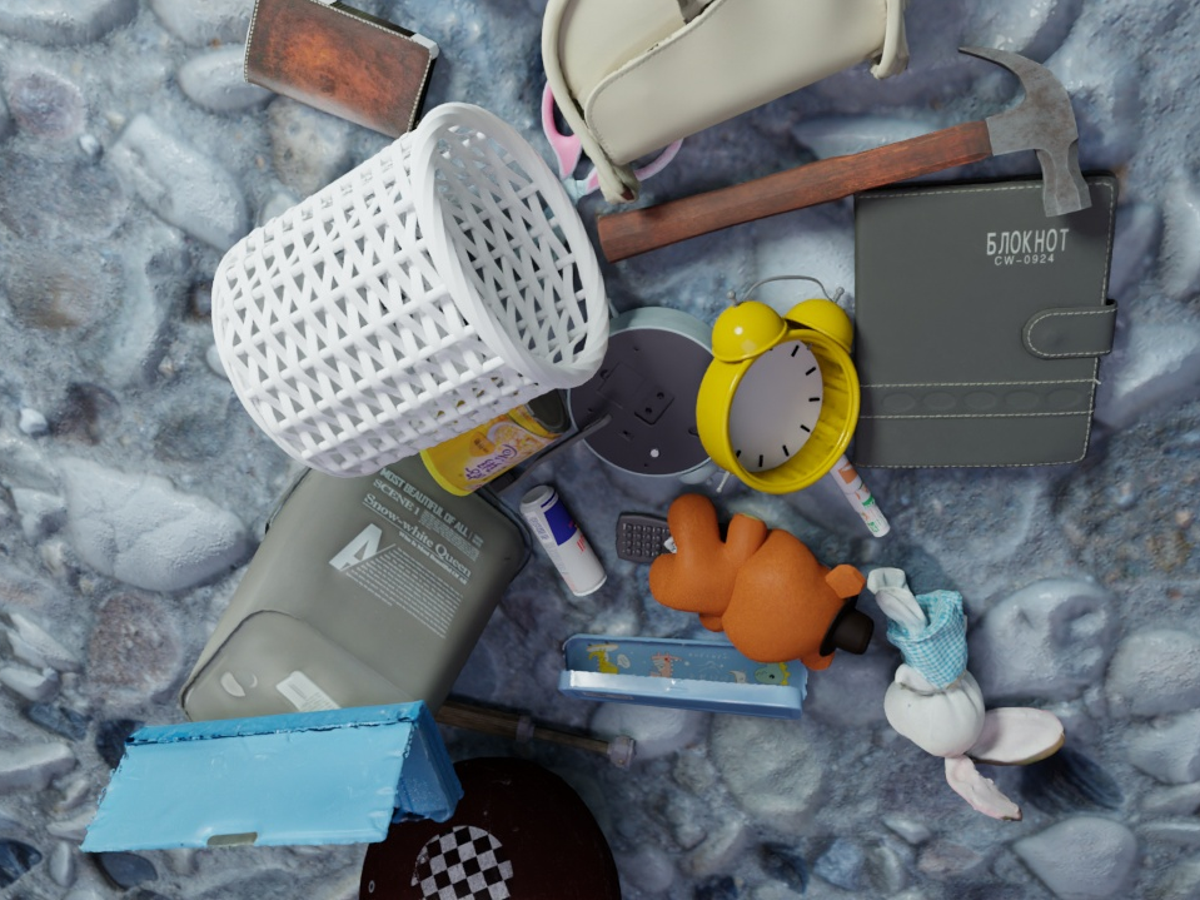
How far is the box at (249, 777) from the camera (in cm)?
77.0
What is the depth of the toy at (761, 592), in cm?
87.2
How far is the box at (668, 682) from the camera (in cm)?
98.4
